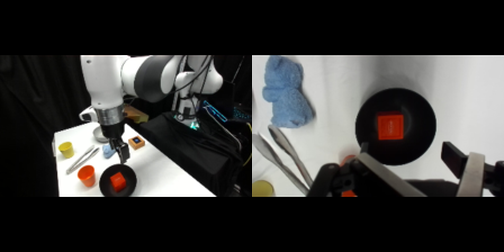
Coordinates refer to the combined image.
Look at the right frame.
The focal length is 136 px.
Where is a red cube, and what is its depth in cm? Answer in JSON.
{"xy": [390, 126], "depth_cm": 30.2}
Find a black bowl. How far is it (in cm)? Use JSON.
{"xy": [421, 115], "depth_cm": 31.9}
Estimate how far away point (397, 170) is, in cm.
38.4
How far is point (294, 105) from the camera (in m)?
0.27
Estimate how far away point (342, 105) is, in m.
0.33
